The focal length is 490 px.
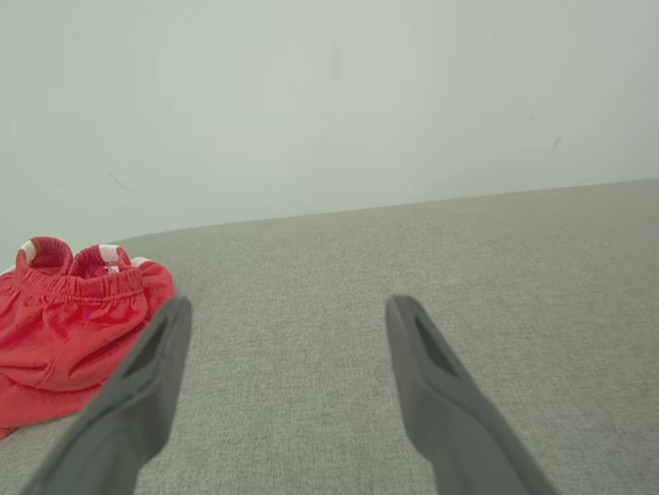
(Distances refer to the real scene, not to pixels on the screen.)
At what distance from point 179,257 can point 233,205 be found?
240 mm

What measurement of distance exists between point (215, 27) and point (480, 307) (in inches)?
18.32

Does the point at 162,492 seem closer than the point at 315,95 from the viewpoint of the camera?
Yes

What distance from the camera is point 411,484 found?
20.9cm

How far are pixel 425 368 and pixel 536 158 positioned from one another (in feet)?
2.05

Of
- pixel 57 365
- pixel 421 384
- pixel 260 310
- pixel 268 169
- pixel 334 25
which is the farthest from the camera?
pixel 268 169

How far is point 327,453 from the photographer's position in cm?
22.5

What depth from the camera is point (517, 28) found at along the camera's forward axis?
23.53 inches

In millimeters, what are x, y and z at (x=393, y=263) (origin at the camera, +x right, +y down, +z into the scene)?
(46, 13, 367)

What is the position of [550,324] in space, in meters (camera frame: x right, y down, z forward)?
(0.127, 0.045, 0.288)

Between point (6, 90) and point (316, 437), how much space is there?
0.62m

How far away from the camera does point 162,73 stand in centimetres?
60.0

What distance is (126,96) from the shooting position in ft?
2.00

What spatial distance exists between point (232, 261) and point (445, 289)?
0.18m

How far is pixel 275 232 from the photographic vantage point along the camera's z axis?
1.510 ft

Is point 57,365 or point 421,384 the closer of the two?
point 421,384

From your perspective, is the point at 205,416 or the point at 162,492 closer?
the point at 162,492

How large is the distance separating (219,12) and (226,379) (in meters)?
0.47

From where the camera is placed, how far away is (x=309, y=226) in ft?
1.53

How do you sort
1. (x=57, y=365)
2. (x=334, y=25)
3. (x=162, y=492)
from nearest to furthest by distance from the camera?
(x=162, y=492) < (x=57, y=365) < (x=334, y=25)

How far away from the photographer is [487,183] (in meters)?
0.67

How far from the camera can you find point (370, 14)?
1.925 ft

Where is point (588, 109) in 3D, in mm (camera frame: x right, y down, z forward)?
(313, -166, 635)
